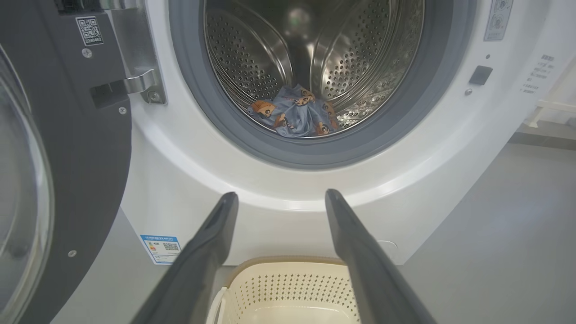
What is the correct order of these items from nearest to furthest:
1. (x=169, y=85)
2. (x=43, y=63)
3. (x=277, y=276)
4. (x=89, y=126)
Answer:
(x=43, y=63) < (x=89, y=126) < (x=169, y=85) < (x=277, y=276)

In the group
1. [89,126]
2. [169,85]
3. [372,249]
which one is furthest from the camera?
[169,85]

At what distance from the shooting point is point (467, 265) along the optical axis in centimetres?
54.7

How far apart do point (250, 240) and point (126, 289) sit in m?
0.283

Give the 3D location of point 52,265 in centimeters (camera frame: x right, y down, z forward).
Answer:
(-20.8, 9.6, 18.5)

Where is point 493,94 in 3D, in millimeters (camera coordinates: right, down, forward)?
(260, -80, 265)

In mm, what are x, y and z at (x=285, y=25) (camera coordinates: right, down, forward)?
(-3, -308, 508)

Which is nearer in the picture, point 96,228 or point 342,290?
point 96,228

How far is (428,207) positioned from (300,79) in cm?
41.4

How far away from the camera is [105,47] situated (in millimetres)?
173

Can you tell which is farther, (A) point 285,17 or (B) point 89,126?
(A) point 285,17

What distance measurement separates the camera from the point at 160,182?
31.6 cm

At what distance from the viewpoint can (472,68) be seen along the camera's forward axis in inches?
9.87

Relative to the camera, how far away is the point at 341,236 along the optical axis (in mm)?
78

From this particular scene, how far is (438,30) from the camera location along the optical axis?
0.797ft

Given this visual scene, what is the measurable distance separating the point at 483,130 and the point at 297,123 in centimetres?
26.4

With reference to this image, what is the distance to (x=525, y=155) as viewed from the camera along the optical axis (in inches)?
42.25

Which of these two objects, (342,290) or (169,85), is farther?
(342,290)

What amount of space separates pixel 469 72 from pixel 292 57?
39.1cm

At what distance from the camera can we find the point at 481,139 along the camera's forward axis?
294 mm

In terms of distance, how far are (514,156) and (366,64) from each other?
1.098 m

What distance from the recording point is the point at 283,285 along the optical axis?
42.1 centimetres

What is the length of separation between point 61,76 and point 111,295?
47.2cm
